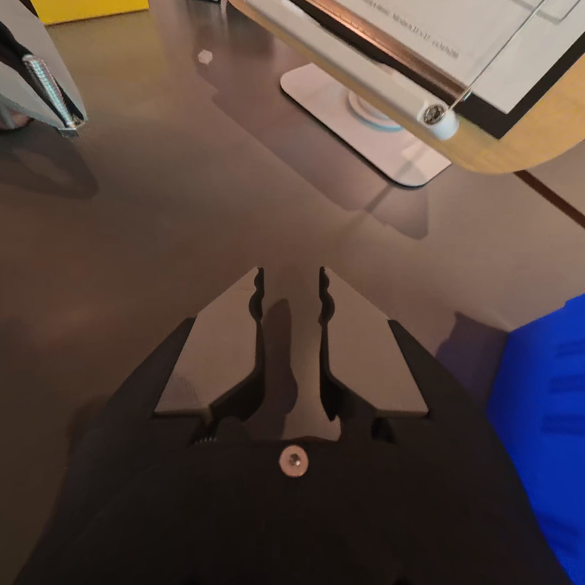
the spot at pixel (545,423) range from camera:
13.0 cm
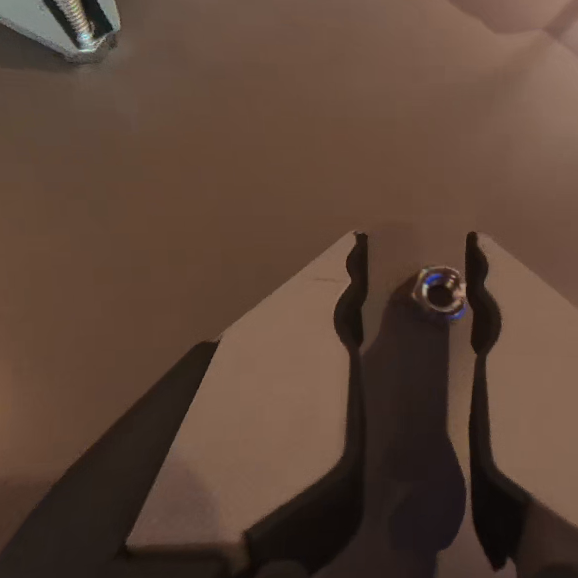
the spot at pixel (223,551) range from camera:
6.6 cm
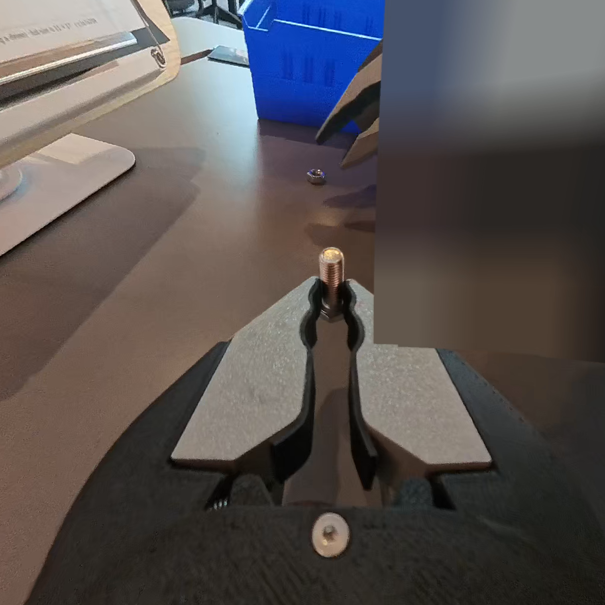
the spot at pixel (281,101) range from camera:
40.0 cm
